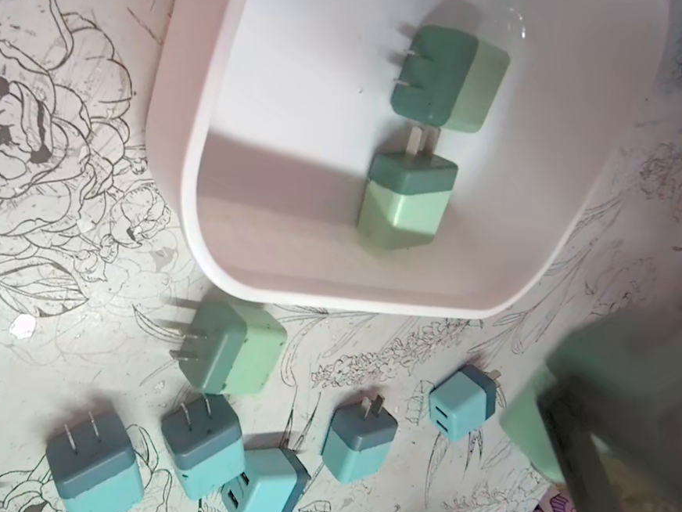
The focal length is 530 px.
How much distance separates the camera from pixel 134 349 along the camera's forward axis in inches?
10.00

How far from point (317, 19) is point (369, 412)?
0.852 feet

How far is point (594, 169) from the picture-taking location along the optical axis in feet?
1.076

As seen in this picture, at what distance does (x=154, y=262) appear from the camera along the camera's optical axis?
241mm

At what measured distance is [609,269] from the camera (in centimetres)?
57.7

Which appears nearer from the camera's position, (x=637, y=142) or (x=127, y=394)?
(x=127, y=394)

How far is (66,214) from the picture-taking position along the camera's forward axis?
0.660 feet

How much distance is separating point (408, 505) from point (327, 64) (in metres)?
0.421

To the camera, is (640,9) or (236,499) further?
(236,499)

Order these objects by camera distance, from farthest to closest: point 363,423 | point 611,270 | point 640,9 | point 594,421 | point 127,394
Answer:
1. point 611,270
2. point 363,423
3. point 640,9
4. point 127,394
5. point 594,421

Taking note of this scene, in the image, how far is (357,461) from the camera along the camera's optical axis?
38.6 cm

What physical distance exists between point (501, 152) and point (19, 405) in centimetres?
30.7

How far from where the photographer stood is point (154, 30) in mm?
197

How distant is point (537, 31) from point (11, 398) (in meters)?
0.343

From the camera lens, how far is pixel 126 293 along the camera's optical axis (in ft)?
0.778

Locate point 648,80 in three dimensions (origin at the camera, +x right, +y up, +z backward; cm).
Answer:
(14.2, 8.1, -31.7)

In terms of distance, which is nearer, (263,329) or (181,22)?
(181,22)

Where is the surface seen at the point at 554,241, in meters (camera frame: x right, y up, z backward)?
(0.108, 0.007, -0.337)

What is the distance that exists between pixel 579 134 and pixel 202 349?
0.228m

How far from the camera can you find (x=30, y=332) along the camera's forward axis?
21.1cm

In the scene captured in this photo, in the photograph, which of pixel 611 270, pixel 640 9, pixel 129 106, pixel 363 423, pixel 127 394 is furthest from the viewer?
pixel 611 270

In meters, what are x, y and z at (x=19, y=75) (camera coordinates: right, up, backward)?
(-0.116, 0.062, -0.168)

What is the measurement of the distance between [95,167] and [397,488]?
16.26 inches
